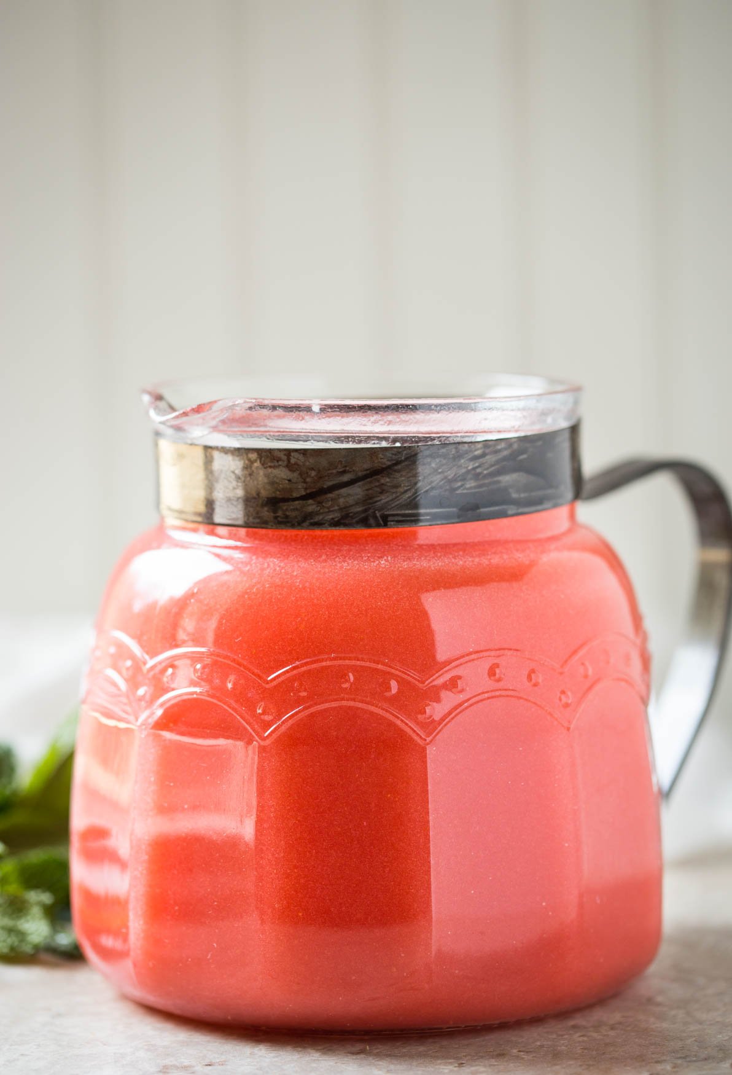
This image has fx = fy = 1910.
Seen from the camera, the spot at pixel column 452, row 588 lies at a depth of 467 millimeters.
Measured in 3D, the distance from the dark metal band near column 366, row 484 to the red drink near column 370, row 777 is 71 millimeters.
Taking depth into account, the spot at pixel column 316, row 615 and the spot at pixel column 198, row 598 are 34 millimeters apart.
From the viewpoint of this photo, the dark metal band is 467 millimeters away.
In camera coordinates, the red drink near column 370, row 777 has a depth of 456 millimeters.
